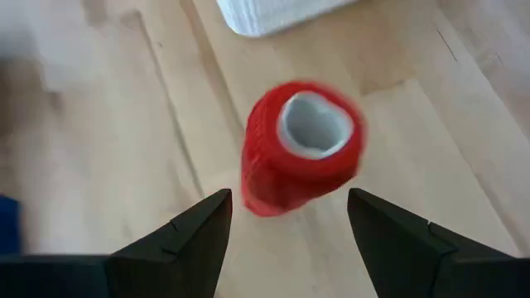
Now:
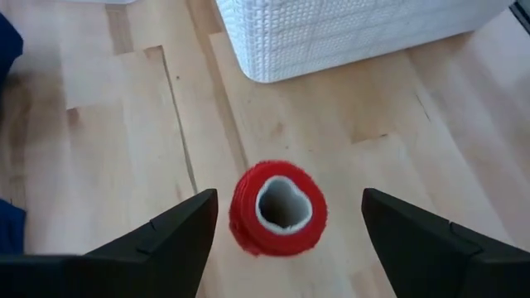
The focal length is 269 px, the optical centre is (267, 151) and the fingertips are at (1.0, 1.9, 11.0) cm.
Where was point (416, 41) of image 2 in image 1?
out of view
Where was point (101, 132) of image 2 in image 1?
[85, 113]
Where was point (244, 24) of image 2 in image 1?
out of view
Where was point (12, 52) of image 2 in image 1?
out of view
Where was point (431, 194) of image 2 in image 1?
[461, 146]
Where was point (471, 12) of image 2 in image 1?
out of view
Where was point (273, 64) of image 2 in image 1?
[261, 12]
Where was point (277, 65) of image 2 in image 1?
[266, 12]
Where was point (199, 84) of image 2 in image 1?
[184, 49]
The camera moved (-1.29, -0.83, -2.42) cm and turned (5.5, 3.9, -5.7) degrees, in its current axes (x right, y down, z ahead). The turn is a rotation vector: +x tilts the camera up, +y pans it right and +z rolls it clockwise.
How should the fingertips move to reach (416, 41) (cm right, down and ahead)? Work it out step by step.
Match in image 1: out of view, so can't triangulate
Depth by eye ≈ 25.0 cm
Right of the camera ≈ 14.1 cm
Down from the camera ≈ -10.3 cm
Offset = (right, down, depth) - fingertips = (14.1, -10.3, 25.0) - (1.0, 1.9, 11.0) = (13.1, -12.2, 14.0) cm
Is that point where the fingertips would close? no
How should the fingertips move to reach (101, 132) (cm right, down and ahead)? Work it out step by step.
Match in image 1: (85, 113)
Lens distortion: small
Corrected for the turn = (85, 113) rotated by (-5.5, -3.9, 5.7) degrees = (63, 118)
Disparity in x = 63 - 101 = -38 px
Pixels from centre = 63 - 267 = -204 px
Depth = (focal length · move right - pixels from centre · move ahead) / disparity = (269 · (-1.29) - (-204) · (-2.42)) / (-38) = (-347.01 - 493.68) / (-38) = -840.69 / (-38) = 22.1 cm
Right of the camera ≈ -13.8 cm
Down from the camera ≈ -1.6 cm
Offset = (right, down, depth) - fingertips = (-13.8, -1.6, 22.1) - (1.0, 1.9, 11.0) = (-14.8, -3.5, 11.1) cm
Is that point where the fingertips would close? no
